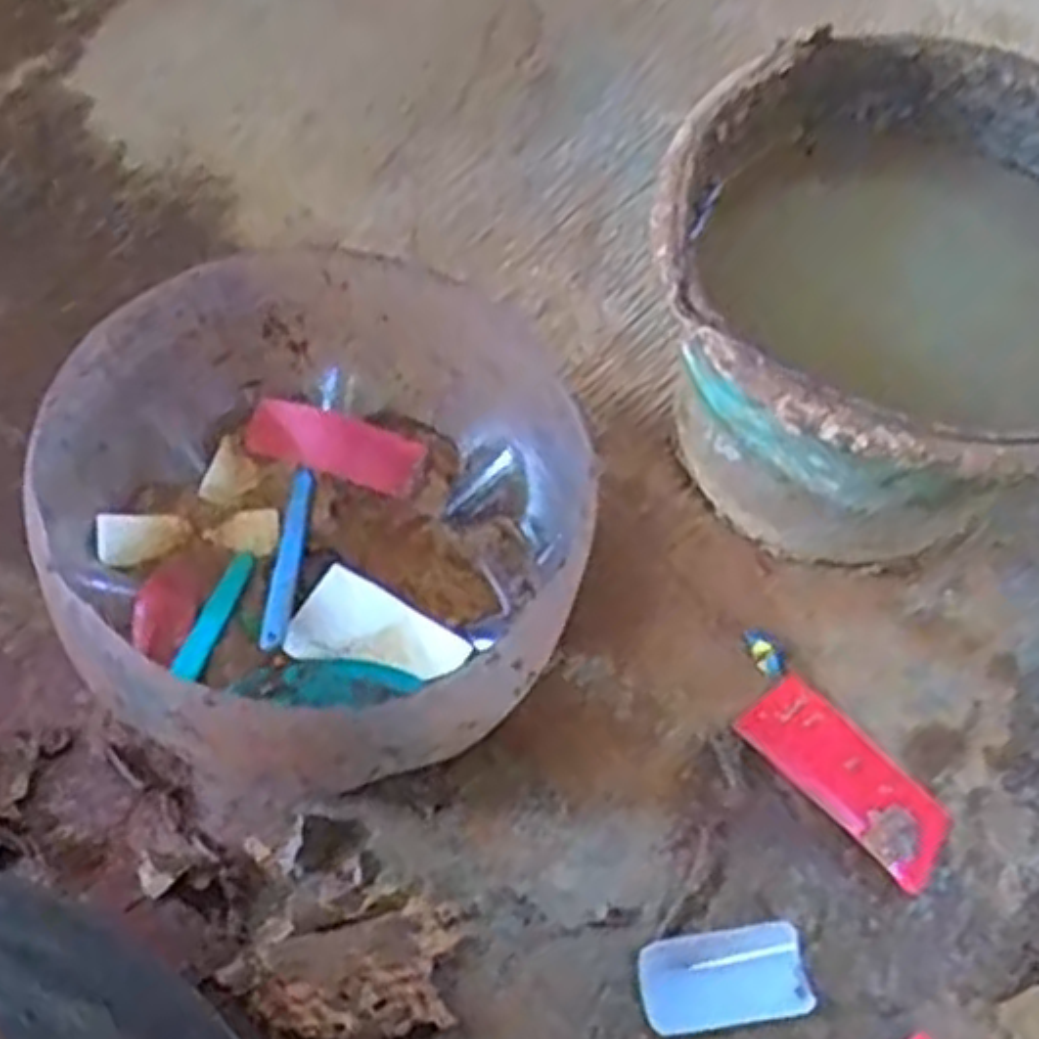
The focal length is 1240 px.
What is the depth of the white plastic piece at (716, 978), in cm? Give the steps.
Edges: (639, 993), (805, 966)
Actual span: about 7.6 cm
Apparent span = sqrt((805 - 639)^2 + (993 - 966)^2) = 168 px
Distance from the camera = focal length * actual span / apparent span = 1240 * 7.6 / 168 = 56.1 cm
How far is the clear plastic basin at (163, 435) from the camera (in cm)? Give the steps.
Edges: (24, 519), (596, 519)
Actual span: about 27.2 cm
Apparent span = 596 - 24 = 572 px
Distance from the camera = focal length * actual span / apparent span = 1240 * 27.2 / 572 = 59.0 cm
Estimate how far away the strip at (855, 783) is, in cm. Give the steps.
Edges: (759, 697), (936, 864)
Actual span: about 11.8 cm
Apparent span = sqrt((936 - 759)^2 + (864 - 697)^2) = 243 px
Distance from the camera = focal length * actual span / apparent span = 1240 * 11.8 / 243 = 60.2 cm
